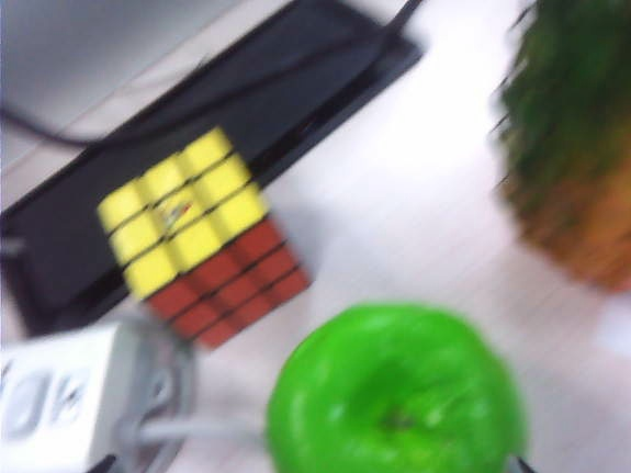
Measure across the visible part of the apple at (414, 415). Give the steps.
Real size: about 7.1 cm
Edge pixels: (268, 415), (522, 415)
Size in pixels = 522 - 268 = 254 px
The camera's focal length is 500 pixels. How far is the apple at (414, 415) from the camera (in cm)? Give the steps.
Distance from the camera = focal length * real size / size in pixels = 500 * 7.1 / 254 = 14.0 cm
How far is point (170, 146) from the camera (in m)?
0.290
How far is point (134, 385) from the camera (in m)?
0.194
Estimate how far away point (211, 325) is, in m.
0.211
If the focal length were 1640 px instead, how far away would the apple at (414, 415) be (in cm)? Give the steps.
Distance from the camera = focal length * real size / size in pixels = 1640 * 7.1 / 254 = 45.8 cm
